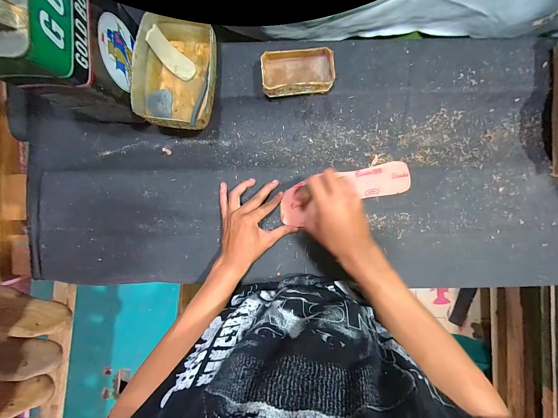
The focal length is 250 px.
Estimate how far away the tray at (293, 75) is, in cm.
45.3
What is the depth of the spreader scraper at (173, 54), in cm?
45.3
